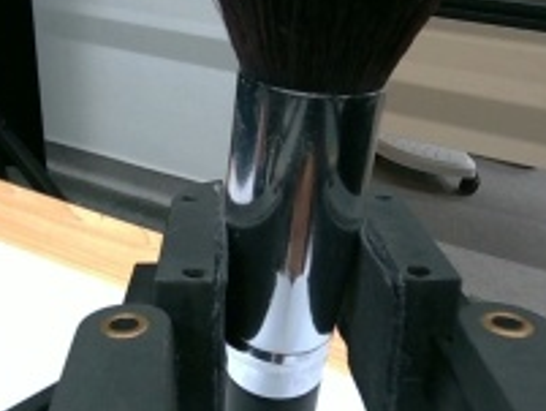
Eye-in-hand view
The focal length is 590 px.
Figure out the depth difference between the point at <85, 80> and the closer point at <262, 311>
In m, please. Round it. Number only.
1.6
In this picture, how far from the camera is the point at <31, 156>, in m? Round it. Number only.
1.6
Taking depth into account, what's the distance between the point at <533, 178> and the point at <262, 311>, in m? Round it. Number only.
2.1
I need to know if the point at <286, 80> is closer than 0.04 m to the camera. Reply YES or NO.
NO
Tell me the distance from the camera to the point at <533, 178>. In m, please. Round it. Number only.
2.0
